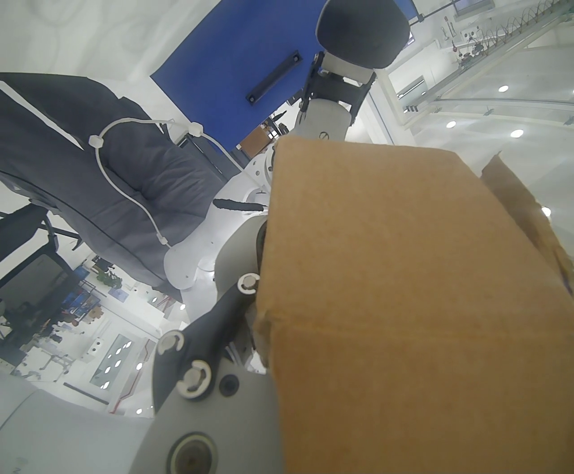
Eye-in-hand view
Query: camera to the spot at (407, 128) longer than camera to the spot at (124, 39)?
a) No
b) Yes
Result: b) Yes
Query: Distance to the spot at (421, 128) exceeds distance to the spot at (393, 343) by how much?
a) 948 centimetres
b) 310 centimetres
c) 543 centimetres
Result: c) 543 centimetres
Query: Of the spot at (436, 269) and the spot at (80, 370), which one is farther from the camera?
a) the spot at (80, 370)
b) the spot at (436, 269)
Result: a) the spot at (80, 370)
Query: Is the spot at (94, 24) more distant from the camera than 10 centimetres?
a) No
b) Yes
Result: b) Yes
Query: Straight-line distance, the spot at (421, 128) to the spot at (80, 370)?
a) 992 centimetres
b) 304 centimetres
c) 549 centimetres
d) 1792 centimetres
Result: a) 992 centimetres
Query: Give an estimate of the distance between the spot at (393, 343) and the spot at (124, 39).
a) 69 centimetres
b) 41 centimetres
c) 116 centimetres
d) 24 centimetres
Result: b) 41 centimetres
